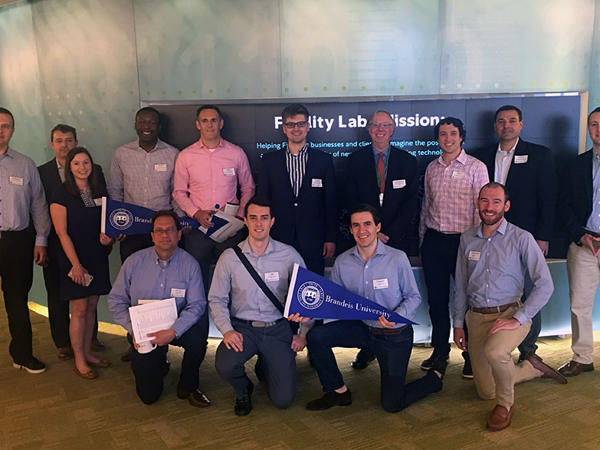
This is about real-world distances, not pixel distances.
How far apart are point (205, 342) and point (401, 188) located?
6.03 ft

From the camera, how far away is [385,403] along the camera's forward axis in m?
3.08

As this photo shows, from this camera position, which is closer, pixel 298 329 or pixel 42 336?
pixel 298 329

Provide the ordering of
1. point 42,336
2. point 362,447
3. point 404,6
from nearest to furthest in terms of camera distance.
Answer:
point 362,447 → point 404,6 → point 42,336

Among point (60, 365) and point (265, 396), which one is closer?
point (265, 396)

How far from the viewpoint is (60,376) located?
378 centimetres

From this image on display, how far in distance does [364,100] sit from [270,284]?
74.9 inches

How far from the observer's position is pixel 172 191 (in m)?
4.04

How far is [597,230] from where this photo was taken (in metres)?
3.51

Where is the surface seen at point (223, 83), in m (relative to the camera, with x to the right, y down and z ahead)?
(-0.67, -1.24, 4.23)

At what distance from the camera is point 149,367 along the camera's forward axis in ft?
10.5

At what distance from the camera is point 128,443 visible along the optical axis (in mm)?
2834

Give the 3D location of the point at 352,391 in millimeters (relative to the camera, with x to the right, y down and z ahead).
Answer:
(375, 1174, 3411)

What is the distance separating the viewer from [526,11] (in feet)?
12.9

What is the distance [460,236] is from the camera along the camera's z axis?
142 inches

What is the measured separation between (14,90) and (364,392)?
15.1ft

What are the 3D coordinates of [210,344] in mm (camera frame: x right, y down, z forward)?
(-814, 1087, 4409)

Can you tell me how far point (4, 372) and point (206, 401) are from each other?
6.00 feet

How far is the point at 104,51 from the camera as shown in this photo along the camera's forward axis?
440 cm

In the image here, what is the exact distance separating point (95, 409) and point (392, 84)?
11.0 ft

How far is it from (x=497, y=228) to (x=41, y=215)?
3.35 m

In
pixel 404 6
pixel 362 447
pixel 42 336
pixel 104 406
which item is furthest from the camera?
pixel 42 336

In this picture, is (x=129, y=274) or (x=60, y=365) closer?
(x=129, y=274)
